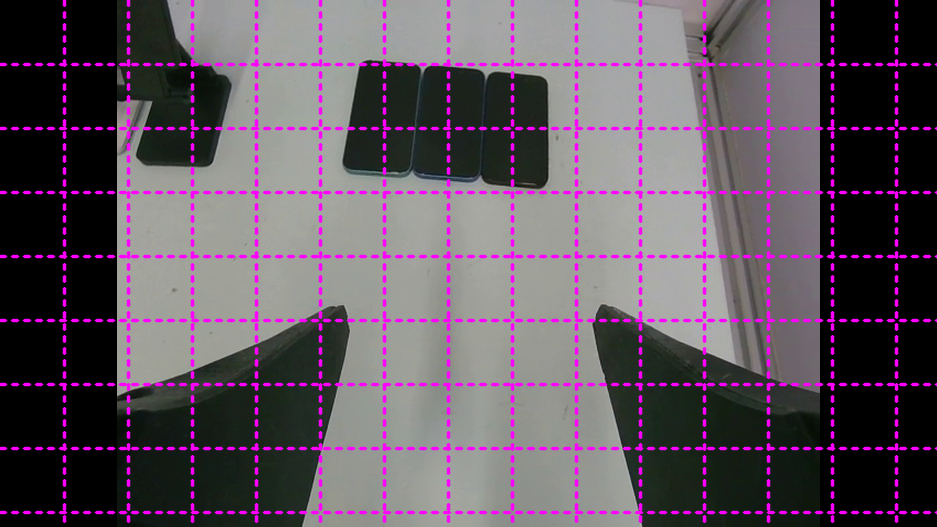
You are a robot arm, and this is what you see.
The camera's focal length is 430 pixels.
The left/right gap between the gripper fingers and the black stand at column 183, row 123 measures 30 cm to the left.
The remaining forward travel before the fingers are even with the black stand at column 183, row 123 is 31 cm.
